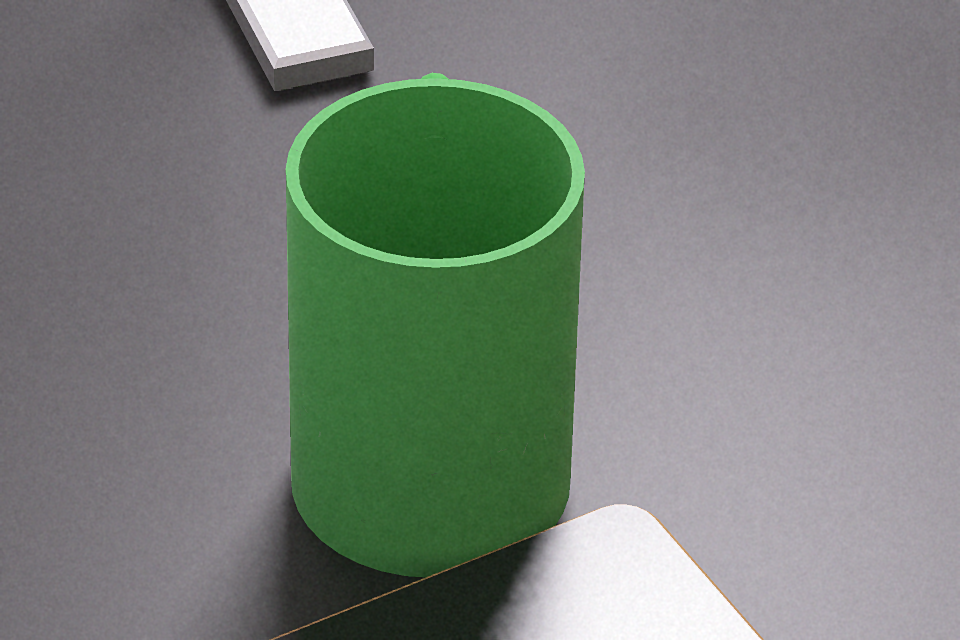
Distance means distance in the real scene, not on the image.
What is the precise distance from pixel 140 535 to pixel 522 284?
131mm

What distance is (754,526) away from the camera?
40.22 inches

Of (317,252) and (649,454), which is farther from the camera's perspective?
(649,454)

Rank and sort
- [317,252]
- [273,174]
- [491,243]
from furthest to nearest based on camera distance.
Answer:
[273,174] > [491,243] > [317,252]

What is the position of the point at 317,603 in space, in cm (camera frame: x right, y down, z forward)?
(-4.0, 7.0, 99.8)

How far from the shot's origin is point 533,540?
1004 mm

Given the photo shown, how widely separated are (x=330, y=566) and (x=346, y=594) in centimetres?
1.1

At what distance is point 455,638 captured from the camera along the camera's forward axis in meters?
0.978

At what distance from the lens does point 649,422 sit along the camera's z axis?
1.050m

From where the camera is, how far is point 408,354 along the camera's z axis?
95.7 centimetres

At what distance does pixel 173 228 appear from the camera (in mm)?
1105

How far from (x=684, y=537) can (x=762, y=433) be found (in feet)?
0.147

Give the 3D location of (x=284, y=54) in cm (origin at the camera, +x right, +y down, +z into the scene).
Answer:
(-5.6, -7.5, 114.5)

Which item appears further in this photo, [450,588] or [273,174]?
[273,174]

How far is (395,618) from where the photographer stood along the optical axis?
3.225 ft

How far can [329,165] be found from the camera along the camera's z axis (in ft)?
3.248

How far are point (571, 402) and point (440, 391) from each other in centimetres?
5.1

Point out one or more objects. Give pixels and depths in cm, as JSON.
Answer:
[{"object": "mug", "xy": [432, 345], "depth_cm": 95.4}]
